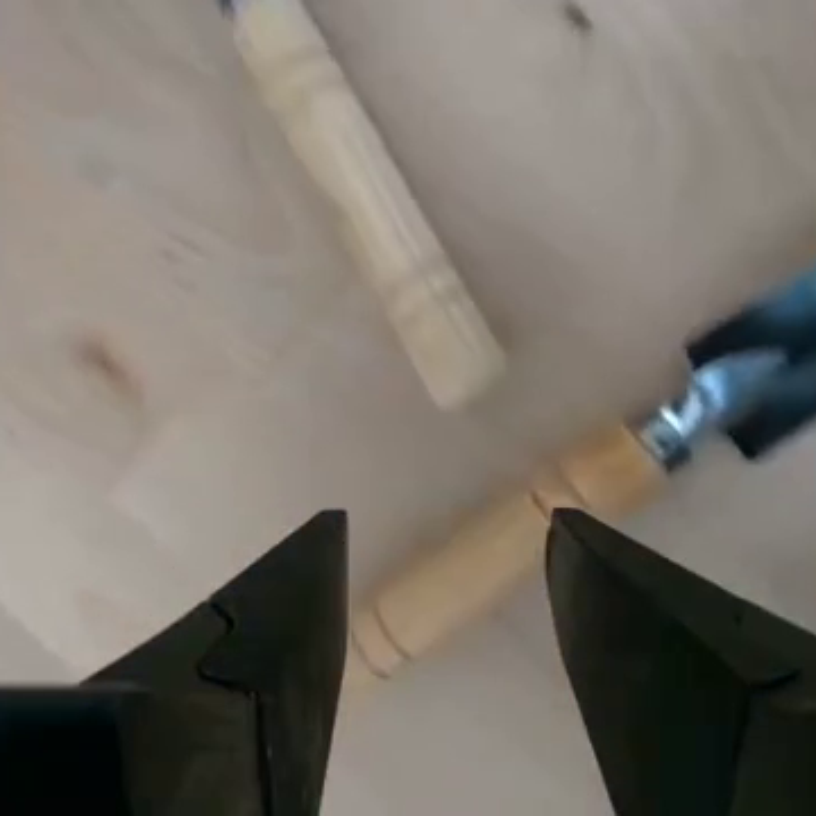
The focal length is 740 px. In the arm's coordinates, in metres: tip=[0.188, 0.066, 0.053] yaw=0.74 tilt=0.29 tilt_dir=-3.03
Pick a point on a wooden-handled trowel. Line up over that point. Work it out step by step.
Wooden-handled trowel: at (733, 420)
Spot straight below the gripper: (479, 443)
Error right in the image ≈ 0.051 m
Error up in the image ≈ 0.009 m
Image right, in the arm's axes = (cos(yaw), sin(yaw)) = (cos(0.74), sin(0.74)) = (0.738, 0.674)
Image up, in the arm's axes = (-sin(yaw), cos(yaw)) = (-0.674, 0.738)
Move = error right × image right + error up × image up = 0.051 × (0.738, 0.674) + 0.009 × (-0.674, 0.738) = (0.032, 0.041) m
Goal = tip + move = (0.188, 0.066) + (0.032, 0.041) = (0.220, 0.107) m
Length of the move = √(0.032² + 0.041²) = 0.052 m
Lined up to begin with (within 0.02 m)? 0.052 ≥ 0.02, so no
